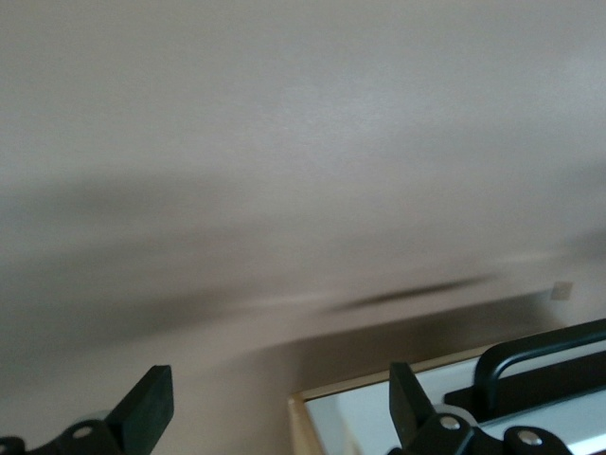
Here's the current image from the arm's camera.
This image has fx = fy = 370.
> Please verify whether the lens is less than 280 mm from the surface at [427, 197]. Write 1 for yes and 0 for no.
0
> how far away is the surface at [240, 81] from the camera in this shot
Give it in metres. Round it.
0.28
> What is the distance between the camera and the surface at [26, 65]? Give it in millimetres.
247
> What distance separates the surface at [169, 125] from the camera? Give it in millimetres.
278
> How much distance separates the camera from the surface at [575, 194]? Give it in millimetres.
402
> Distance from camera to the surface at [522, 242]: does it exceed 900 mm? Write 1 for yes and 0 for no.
0
